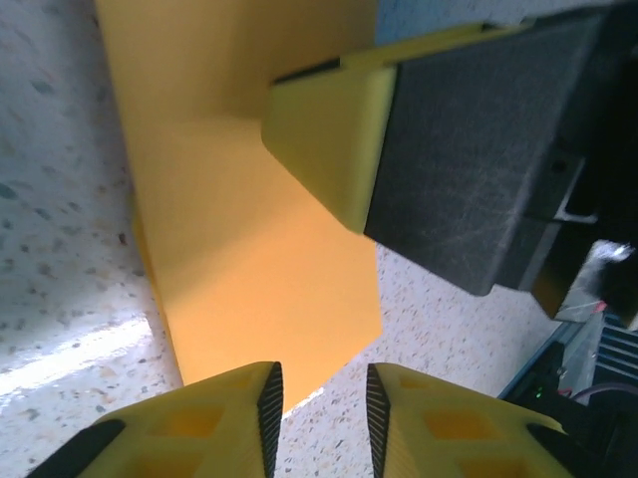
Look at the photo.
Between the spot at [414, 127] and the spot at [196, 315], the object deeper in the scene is the spot at [196, 315].
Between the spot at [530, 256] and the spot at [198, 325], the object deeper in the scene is the spot at [198, 325].
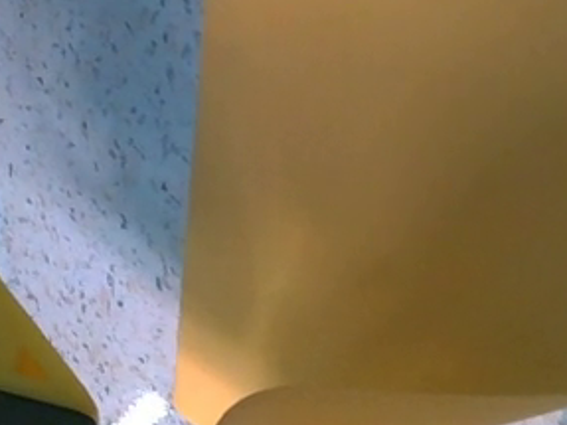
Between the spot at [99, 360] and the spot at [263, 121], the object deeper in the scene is the spot at [99, 360].
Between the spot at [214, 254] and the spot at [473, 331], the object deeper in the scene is the spot at [214, 254].
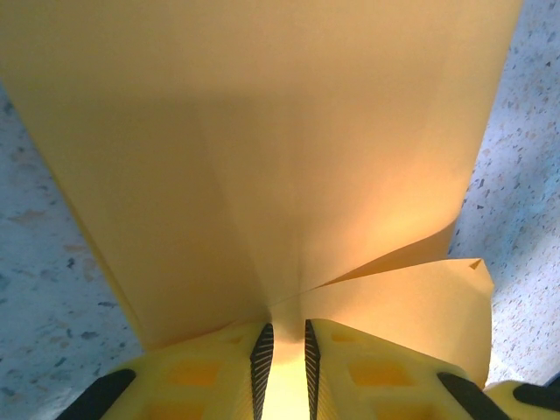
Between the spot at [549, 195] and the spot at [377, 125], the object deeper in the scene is the spot at [549, 195].
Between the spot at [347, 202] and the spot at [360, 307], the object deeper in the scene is the spot at [360, 307].
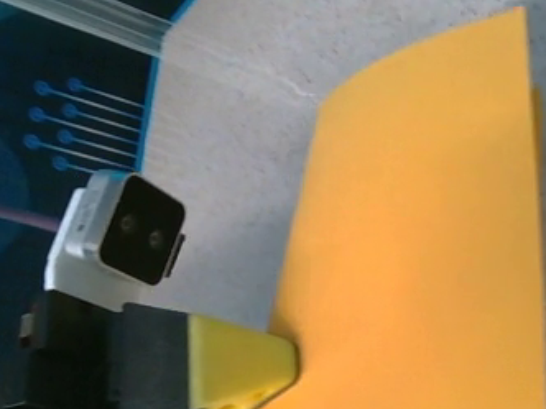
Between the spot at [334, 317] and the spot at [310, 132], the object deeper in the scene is the spot at [310, 132].
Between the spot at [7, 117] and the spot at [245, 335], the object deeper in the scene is the spot at [7, 117].
